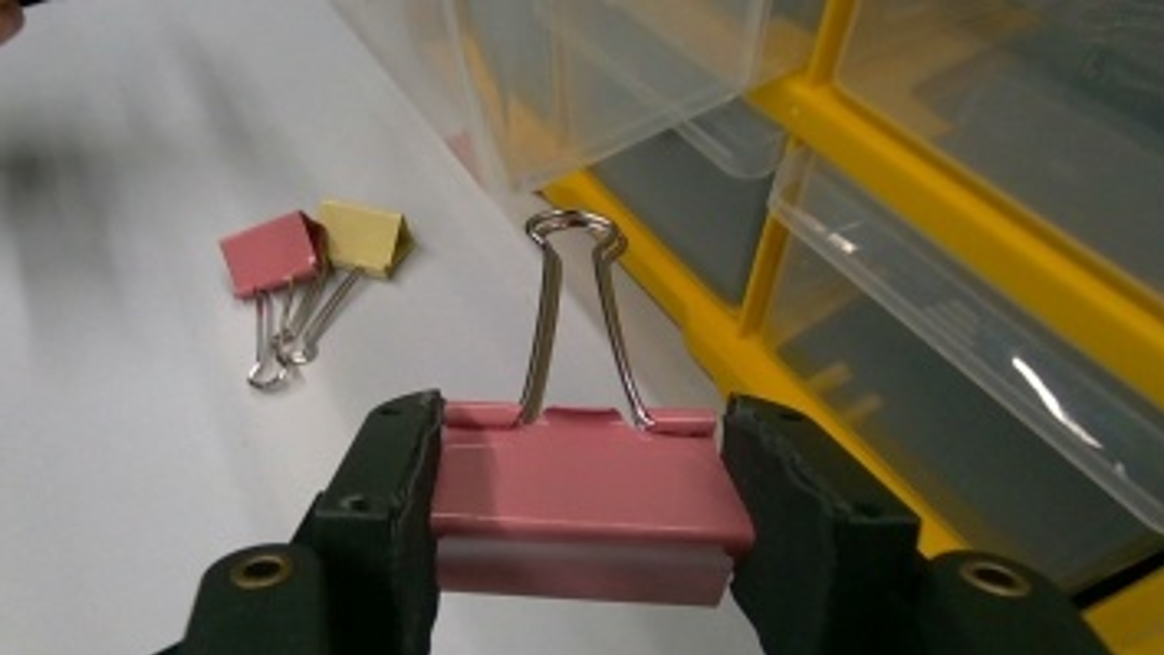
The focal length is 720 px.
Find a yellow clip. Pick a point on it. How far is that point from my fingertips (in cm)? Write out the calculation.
Where the fingertips would meet: at (567, 437), depth ≈ 11.2 cm
Yellow clip: at (369, 235), depth ≈ 30.6 cm
Forward = object depth − fingertip depth = 30.6 − 11.2 = 19.4 cm
Right of the fingertips ≈ -6.9 cm
Down from the fingertips ≈ -7.5 cm
Distance = √(forward² + right² + down²) = √(19.4² + (-6.9)² + (-7.5)²) = 21.9 cm
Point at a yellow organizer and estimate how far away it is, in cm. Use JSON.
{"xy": [853, 106], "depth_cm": 16.1}
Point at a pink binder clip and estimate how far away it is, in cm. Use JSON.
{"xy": [586, 508], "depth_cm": 8.0}
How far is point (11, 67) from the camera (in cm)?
45.0
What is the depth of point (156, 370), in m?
0.297
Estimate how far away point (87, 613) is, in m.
0.240
